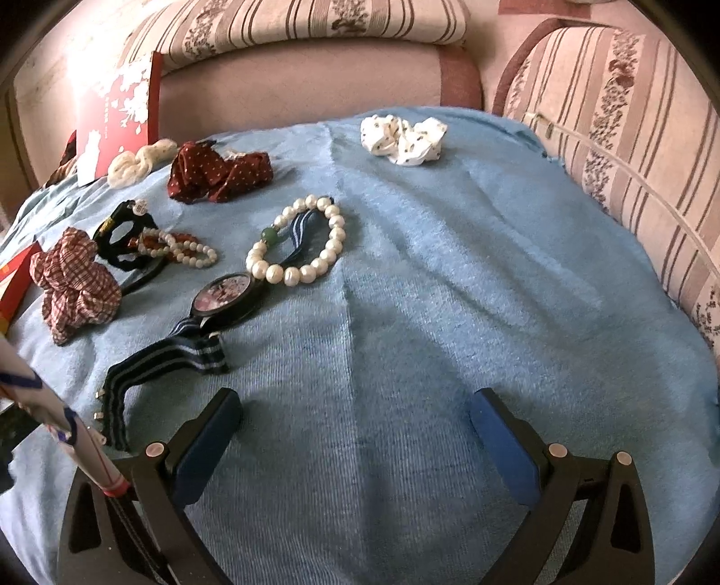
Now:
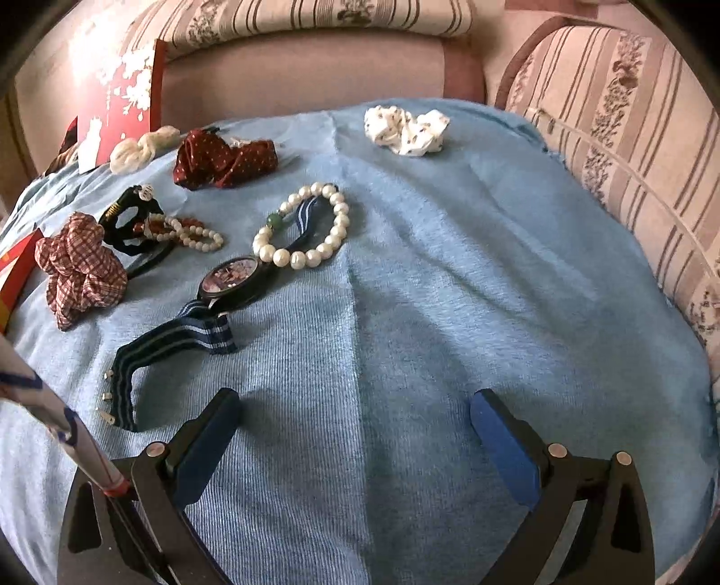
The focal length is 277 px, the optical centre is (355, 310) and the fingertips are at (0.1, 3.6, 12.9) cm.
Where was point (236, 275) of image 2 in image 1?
[229, 292]
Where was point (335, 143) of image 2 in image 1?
[332, 154]
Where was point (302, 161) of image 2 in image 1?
[298, 173]
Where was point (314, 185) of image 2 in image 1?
[309, 198]
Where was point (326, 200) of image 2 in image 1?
[321, 212]
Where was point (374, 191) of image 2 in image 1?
[371, 202]
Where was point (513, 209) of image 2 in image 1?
[513, 216]
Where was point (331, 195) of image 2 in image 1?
[327, 207]
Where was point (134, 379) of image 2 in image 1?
[127, 398]
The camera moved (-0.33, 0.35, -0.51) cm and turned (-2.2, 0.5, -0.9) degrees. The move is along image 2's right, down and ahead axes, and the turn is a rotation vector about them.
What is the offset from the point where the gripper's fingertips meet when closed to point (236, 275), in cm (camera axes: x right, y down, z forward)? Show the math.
Same point in image 1: (229, 292)
Lens distortion: too large to triangulate
Depth ≈ 14.1 cm
Right of the camera ≈ -6.5 cm
Down from the camera ≈ -1.9 cm
From the fingertips = (right, down, depth) - fingertips = (-6.5, -1.9, 14.1) - (0.1, 3.6, 12.9) = (-6.6, -5.5, 1.2) cm
Is that point where the fingertips would close? no
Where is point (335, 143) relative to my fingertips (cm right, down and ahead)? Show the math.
Same point in image 1: (332, 154)
Lens distortion: too large to triangulate
Depth ≈ 23.8 cm
Right of the camera ≈ -1.9 cm
Down from the camera ≈ -16.5 cm
From the fingertips = (right, down, depth) - fingertips = (-1.9, -16.5, 23.8) - (0.1, 3.6, 12.9) = (-2.0, -20.1, 10.9) cm
Is that point where the fingertips would close? no
